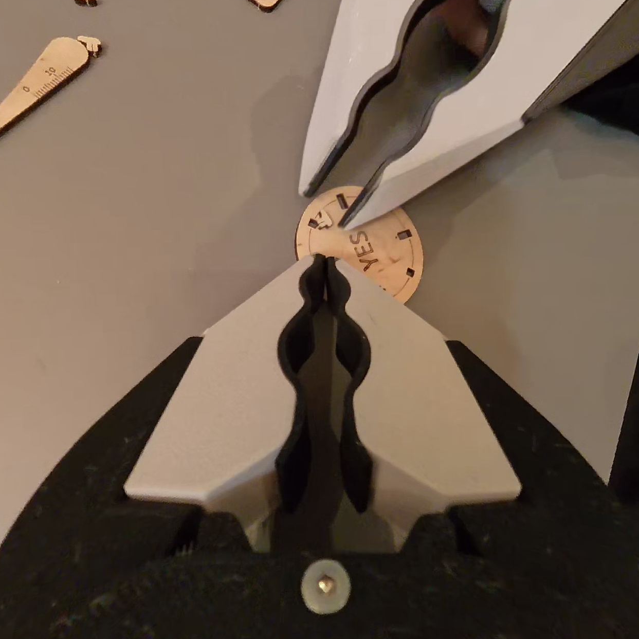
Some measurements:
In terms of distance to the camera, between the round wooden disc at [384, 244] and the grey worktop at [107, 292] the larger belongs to the round wooden disc.
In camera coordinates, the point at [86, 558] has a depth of 5.9 centimetres.
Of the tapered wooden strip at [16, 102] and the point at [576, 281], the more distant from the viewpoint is the point at [576, 281].
